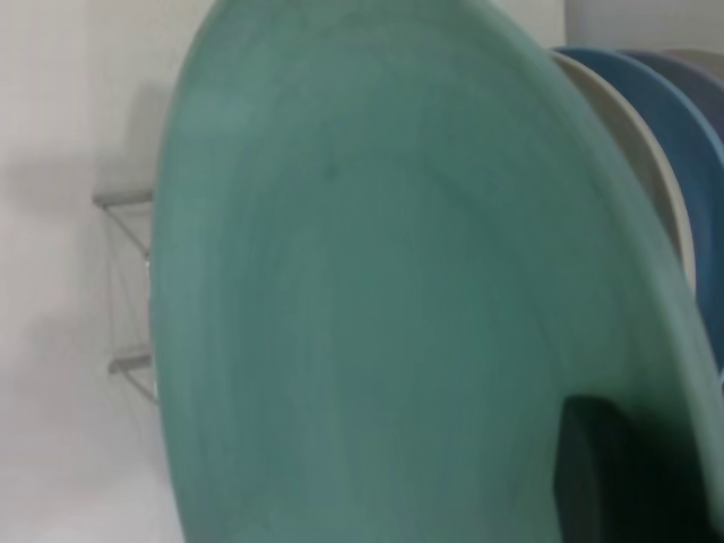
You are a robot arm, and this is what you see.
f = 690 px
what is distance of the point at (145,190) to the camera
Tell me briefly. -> 35.2 centimetres, roughly.
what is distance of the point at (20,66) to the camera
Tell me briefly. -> 32.1 centimetres, roughly.
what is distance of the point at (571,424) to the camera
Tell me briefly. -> 11.6 centimetres, roughly.
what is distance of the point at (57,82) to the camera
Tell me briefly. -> 32.8 centimetres, roughly.
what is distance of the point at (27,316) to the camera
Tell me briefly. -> 33.6 centimetres, roughly.
